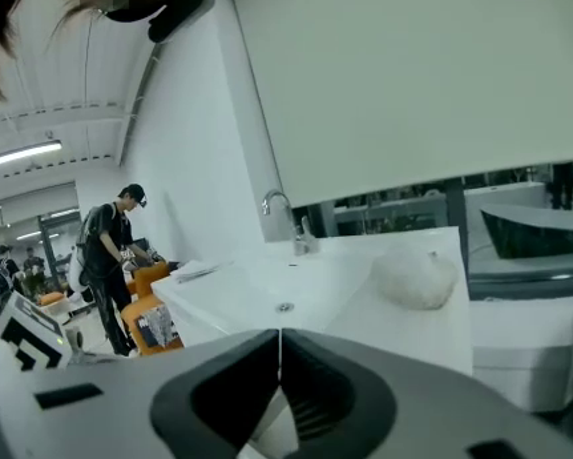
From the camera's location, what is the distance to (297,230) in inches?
28.71

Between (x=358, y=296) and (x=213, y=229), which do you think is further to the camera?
(x=213, y=229)

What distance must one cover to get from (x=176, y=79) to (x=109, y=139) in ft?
9.32

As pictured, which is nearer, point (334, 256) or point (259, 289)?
point (259, 289)

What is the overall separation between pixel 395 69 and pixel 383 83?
2.54 inches

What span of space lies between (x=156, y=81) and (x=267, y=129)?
156.5 cm

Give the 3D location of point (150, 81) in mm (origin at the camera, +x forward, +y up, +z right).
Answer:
(1579, 1572, -1438)

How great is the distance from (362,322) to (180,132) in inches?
64.15

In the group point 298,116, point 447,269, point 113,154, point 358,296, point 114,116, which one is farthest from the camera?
point 113,154

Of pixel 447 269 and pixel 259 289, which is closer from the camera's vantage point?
pixel 447 269

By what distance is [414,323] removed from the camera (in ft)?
0.84

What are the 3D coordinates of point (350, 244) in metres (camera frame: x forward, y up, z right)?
(0.655, -0.049, 0.214)

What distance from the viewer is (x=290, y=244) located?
83.7cm

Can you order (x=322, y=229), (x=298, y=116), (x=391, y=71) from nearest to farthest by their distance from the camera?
1. (x=391, y=71)
2. (x=298, y=116)
3. (x=322, y=229)

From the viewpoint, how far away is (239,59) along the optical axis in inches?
35.58

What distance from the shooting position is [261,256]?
91.3 centimetres

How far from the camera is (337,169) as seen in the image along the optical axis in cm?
81.2

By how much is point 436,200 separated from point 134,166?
381.6 centimetres

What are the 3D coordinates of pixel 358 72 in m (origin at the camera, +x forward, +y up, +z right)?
(0.623, 0.597, 0.277)

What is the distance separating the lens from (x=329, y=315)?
358mm

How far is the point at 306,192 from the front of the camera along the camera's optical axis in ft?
3.11

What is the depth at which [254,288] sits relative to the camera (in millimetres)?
580

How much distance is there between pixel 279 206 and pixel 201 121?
0.73 meters
